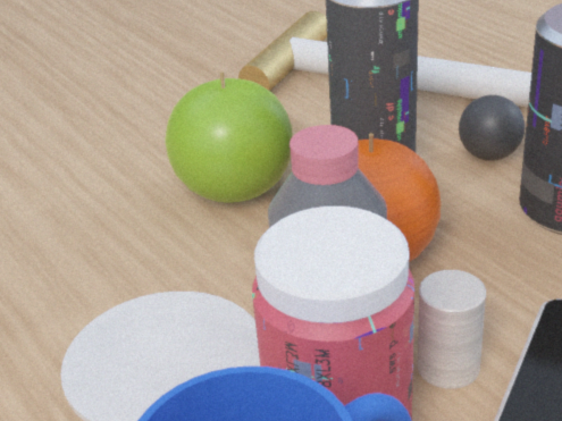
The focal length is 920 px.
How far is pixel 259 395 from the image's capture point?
1.025ft

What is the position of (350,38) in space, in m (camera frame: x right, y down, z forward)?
(0.039, -0.096, 0.515)

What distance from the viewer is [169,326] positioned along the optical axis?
1.594ft

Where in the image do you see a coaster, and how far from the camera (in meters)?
[152,354], 0.469 meters

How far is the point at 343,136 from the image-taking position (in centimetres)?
40.9

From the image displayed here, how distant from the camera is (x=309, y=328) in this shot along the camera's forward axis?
35.0 cm

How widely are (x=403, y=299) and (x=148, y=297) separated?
0.19 metres

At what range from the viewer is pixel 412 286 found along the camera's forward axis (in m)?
0.37

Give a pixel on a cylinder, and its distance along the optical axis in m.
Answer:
(451, 328), 0.417 m

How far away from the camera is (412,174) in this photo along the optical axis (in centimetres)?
48.3

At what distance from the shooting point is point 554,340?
45.0 cm

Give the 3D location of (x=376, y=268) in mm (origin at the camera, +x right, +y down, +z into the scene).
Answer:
(36, 22, 350)

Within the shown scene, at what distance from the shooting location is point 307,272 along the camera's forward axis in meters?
0.35
